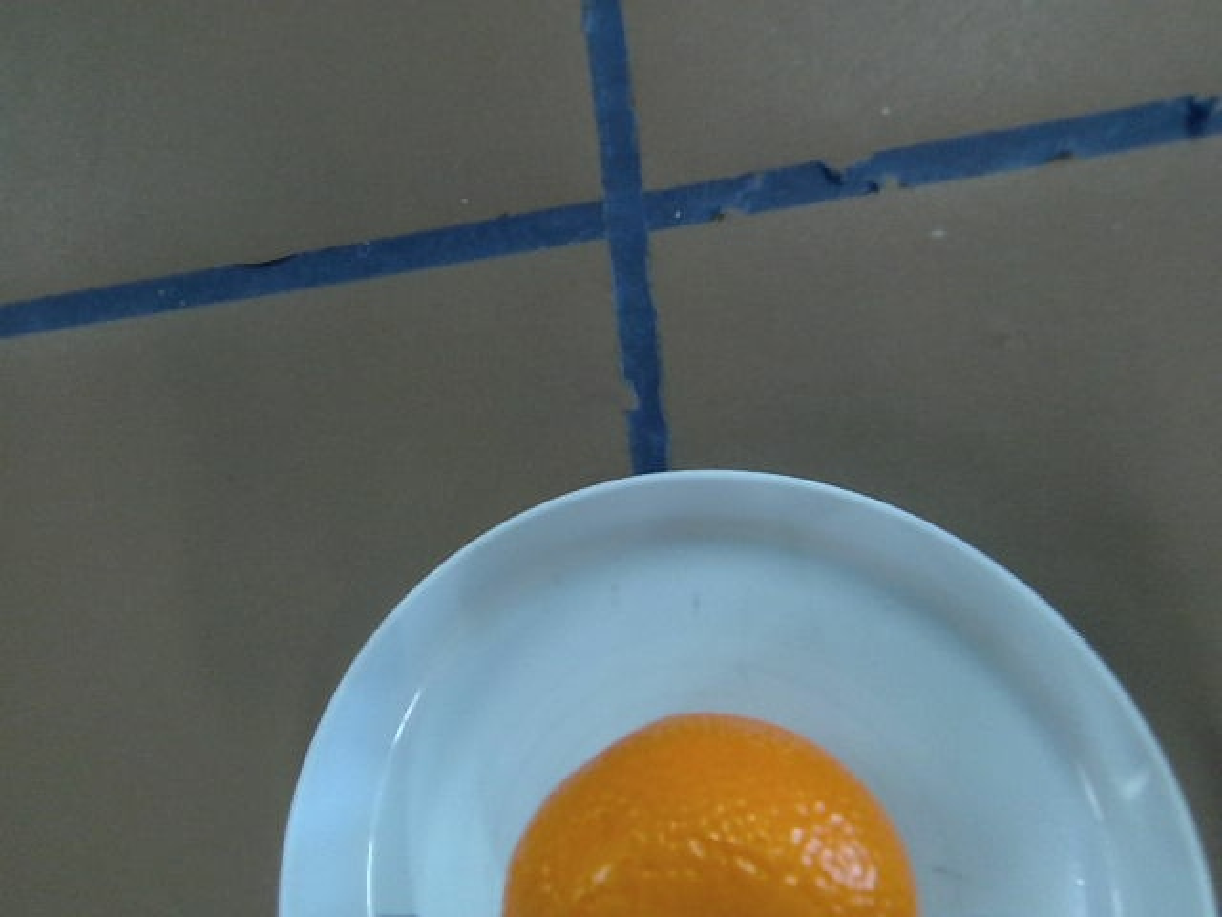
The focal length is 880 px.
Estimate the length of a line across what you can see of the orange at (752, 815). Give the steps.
Actual span ≈ 7.2 cm
Opposite edges: (537, 815), (886, 815)
Span in pixels = 886 - 537 = 349 px
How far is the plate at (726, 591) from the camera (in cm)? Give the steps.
Actual span ≈ 16.3 cm
Opposite edges: (335, 694), (1125, 694)
Span in pixels = 1125 - 335 = 790 px
Depth = focal length * actual span / span in pixels = 880 * 16.3 / 790 = 18.2 cm
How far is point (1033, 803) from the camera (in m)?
0.184
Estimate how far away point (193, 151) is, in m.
0.241
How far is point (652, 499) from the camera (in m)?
0.193
